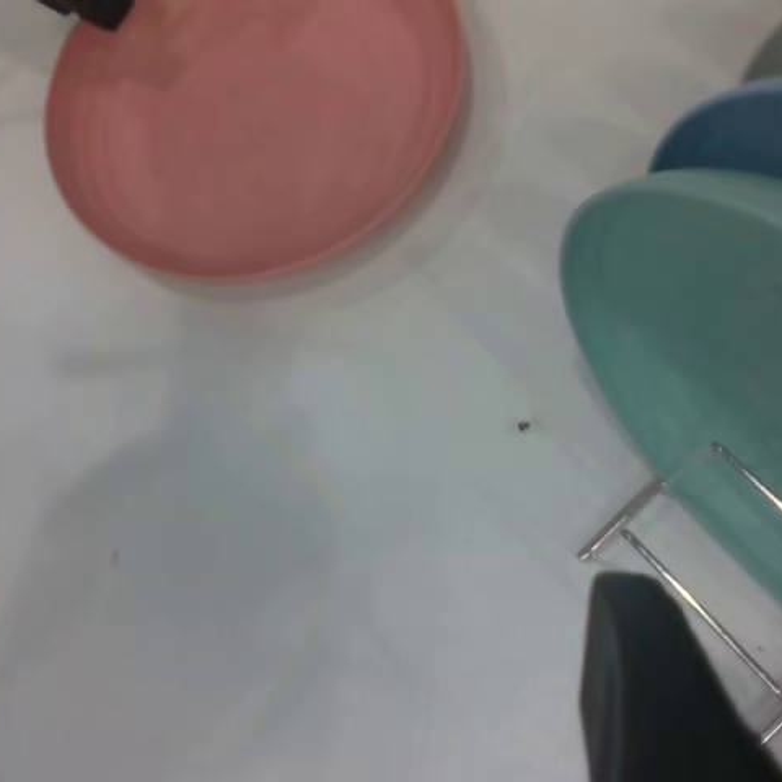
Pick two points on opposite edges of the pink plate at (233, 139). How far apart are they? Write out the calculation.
True size ≈ 19.5 cm
Edges: (48, 140), (445, 140)
Size in pixels = 445 − 48 = 397 px
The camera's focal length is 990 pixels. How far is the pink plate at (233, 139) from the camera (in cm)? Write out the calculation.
Depth = focal length × true size ÷ size in pixels = 990 × 19.5 ÷ 397 = 48.6 cm
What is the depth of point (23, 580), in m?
0.437
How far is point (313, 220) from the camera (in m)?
0.453
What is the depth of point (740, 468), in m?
0.347
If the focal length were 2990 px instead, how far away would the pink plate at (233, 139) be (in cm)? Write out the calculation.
Depth = focal length × true size ÷ size in pixels = 2990 × 19.5 ÷ 397 = 146.9 cm
